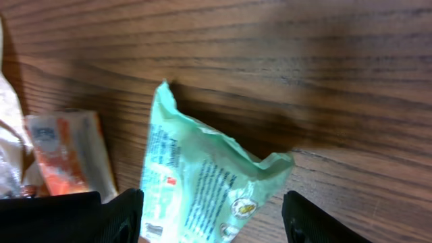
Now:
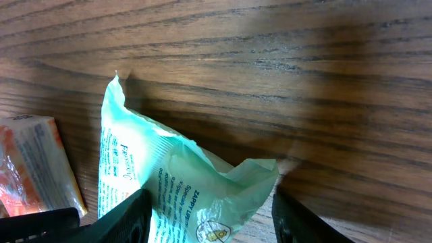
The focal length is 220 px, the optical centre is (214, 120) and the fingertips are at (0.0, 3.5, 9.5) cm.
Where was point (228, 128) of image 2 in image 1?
[254, 127]
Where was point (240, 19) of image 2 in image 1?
[270, 45]
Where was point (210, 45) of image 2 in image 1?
[245, 62]
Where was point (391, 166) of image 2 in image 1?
[378, 160]
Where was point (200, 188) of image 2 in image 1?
[237, 173]
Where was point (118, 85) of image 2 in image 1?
[167, 90]
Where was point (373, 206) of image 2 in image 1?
[363, 190]
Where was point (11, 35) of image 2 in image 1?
[66, 40]
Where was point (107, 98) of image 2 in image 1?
[157, 100]
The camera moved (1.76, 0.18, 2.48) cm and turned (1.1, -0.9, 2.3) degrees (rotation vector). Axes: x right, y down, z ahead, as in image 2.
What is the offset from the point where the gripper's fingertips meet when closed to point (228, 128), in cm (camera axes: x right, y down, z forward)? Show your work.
Same point in image 1: (254, 127)
Lens distortion: small
With the camera's turn undone = (254, 127) rotated by (-1.1, 0.9, -2.3) degrees = (258, 130)
Parallax in x = 258 - 228 = 30 px
Pixels from centre = 258 - 214 = 44 px
Depth = (focal length * move right - pixels from centre * move ahead) / parallax = (220 * 1.76 - 44 * 2.48) / 30 = (387.2 - 109.12) / 30 = 278.08 / 30 = 9.3 cm
Right of the camera = (x - centre x) * depth / focal length = (228 - 214) * 9.3 / 220 = 0.6 cm
Down from the camera = (y - centre y) * depth / focal length = (128 - 120) * 9.3 / 220 = 0.3 cm
Offset = (right, down, depth) - fingertips = (0.6, 0.3, 9.3) - (0.0, 3.5, 9.5) = (0.6, -3.2, -0.2) cm
Would closing now pinch that exact spot? no
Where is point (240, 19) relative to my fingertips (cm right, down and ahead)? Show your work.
Same point in image 1: (270, 45)
Lens distortion: small
With the camera's turn undone = (270, 45) rotated by (-1.1, 0.9, -2.3) degrees = (270, 47)
Parallax in x = 270 - 240 = 30 px
Pixels from centre = 270 - 214 = 56 px
Depth = (focal length * move right - pixels from centre * move ahead) / parallax = (220 * 1.76 - 56 * 2.48) / 30 = (387.2 - 138.88) / 30 = 248.32 / 30 = 8.3 cm
Right of the camera = (x - centre x) * depth / focal length = (240 - 214) * 8.3 / 220 = 1.0 cm
Down from the camera = (y - centre y) * depth / focal length = (19 - 120) * 8.3 / 220 = -3.8 cm
Offset = (right, down, depth) - fingertips = (1.0, -3.8, 8.3) - (0.0, 3.5, 9.5) = (1.0, -7.3, -1.2) cm
Would closing now pinch that exact spot? no
